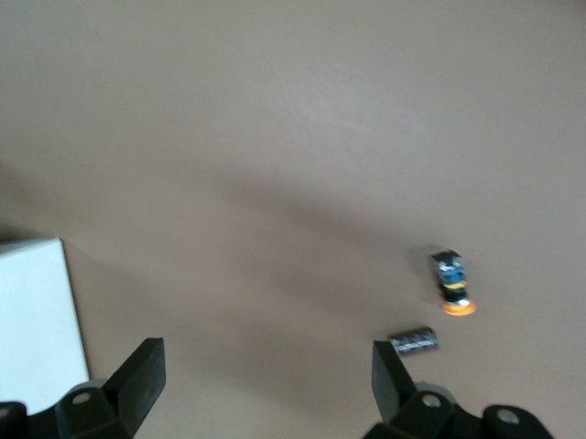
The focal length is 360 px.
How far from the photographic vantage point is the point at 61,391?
1.715 feet

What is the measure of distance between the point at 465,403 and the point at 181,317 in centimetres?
44.6

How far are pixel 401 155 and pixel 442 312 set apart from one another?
0.228 m

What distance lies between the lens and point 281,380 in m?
0.547

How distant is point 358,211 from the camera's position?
1.594ft

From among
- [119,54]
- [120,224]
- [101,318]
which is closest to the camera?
[119,54]

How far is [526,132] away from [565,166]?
67 millimetres

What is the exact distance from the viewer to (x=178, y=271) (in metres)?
0.533

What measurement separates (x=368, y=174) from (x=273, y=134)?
0.139 m

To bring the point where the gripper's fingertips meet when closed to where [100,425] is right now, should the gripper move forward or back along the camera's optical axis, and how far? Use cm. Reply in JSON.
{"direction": "back", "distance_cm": 6.4}

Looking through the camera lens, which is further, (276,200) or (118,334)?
(118,334)

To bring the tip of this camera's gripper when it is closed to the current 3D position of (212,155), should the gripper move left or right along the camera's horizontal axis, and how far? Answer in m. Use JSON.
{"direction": "left", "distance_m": 0.104}

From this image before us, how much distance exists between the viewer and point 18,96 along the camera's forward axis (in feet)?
1.671

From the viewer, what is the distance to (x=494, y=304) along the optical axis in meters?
0.488

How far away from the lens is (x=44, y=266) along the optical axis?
506mm

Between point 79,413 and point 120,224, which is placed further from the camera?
point 120,224

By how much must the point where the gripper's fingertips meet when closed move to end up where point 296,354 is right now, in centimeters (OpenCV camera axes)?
(1.2, 14.3, 37.2)

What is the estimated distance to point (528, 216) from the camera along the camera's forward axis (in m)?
0.462

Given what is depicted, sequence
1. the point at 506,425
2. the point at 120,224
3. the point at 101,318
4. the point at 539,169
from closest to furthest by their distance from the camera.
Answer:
the point at 506,425 < the point at 539,169 < the point at 120,224 < the point at 101,318

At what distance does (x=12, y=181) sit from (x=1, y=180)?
0.059 feet

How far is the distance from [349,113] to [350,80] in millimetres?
42

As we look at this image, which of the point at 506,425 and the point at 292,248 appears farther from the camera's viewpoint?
the point at 292,248

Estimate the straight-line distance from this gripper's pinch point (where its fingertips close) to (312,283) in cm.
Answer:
35.2

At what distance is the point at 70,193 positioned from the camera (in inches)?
20.81

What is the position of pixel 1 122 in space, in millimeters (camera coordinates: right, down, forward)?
(-434, -146, 519)

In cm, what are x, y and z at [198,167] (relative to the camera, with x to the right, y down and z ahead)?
(-13.7, -7.5, 49.9)

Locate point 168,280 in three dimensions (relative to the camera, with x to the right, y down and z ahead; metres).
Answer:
(-0.193, 0.090, 0.538)
